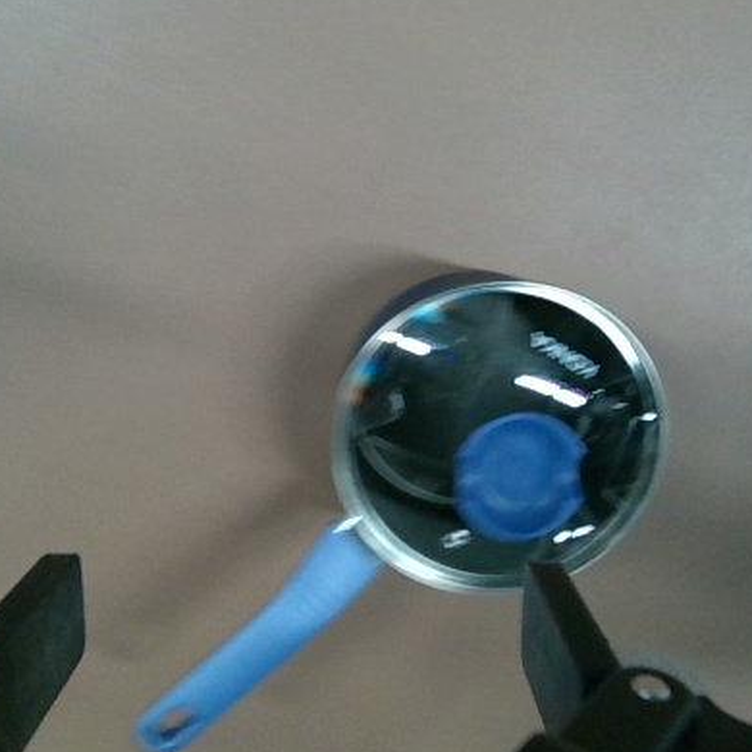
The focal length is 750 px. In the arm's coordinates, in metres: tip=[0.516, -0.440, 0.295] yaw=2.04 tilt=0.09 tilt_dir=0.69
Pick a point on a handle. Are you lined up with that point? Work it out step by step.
Handle: pixel (268, 660)
Going straight down, the gripper lands at: (325, 338)
Offset right in the image ≈ -0.034 m
Offset up in the image ≈ -0.155 m
Image right, in the arm's axes = (cos(yaw), sin(yaw)) = (cos(2.04), sin(2.04)) = (-0.452, 0.892)
Image up, in the arm's axes = (-sin(yaw), cos(yaw)) = (-0.892, -0.452)
Move = offset right · image right + offset up · image up = -0.034 · (-0.452, 0.892) + (-0.155) · (-0.892, -0.452) = (0.154, 0.040) m
New position = tip + move = (0.516, -0.440) + (0.154, 0.040) = (0.670, -0.400) m
Distance to move = √(0.154² + 0.040²) = 0.159 m
Lined up (within 0.02 m)? 0.159 ≥ 0.02, so no
